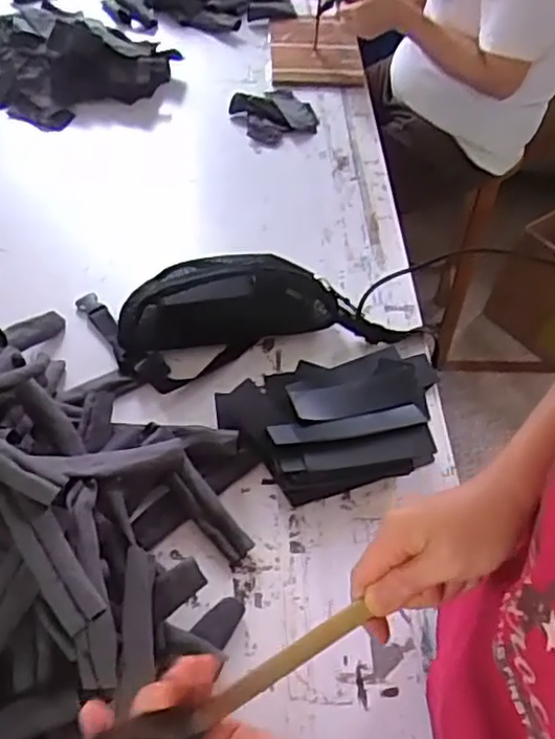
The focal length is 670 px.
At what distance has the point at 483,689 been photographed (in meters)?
0.452

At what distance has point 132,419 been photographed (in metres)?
0.808

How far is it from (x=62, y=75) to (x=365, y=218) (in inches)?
24.01

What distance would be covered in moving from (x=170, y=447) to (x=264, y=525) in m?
0.138

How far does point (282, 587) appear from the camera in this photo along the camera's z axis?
27.71 inches

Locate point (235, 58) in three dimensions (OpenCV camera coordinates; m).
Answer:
(-0.090, -0.647, 1.420)

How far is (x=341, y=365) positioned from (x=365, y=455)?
0.161 metres

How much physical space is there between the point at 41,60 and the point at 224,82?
34.4 centimetres

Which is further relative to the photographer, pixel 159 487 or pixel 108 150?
pixel 108 150

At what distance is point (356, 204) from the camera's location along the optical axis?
115.3 centimetres

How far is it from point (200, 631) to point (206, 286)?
16.85 inches

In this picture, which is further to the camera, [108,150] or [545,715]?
[108,150]

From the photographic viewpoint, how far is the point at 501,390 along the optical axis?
194.1 centimetres

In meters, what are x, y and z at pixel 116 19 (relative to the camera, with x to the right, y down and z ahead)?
(-0.345, -0.747, 1.444)

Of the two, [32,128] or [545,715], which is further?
[32,128]

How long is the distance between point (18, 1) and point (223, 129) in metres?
0.603

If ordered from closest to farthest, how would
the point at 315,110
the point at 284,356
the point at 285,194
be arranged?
the point at 284,356 < the point at 285,194 < the point at 315,110

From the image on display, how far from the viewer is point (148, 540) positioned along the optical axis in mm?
710

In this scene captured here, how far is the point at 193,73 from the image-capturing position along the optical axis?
52.70 inches

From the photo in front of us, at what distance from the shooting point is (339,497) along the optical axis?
0.776 metres

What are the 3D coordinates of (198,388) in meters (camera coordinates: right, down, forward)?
(-0.101, 0.025, 0.851)

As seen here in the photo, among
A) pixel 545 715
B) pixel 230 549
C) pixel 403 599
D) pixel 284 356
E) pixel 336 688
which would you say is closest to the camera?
pixel 545 715

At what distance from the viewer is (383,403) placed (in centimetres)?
82.5
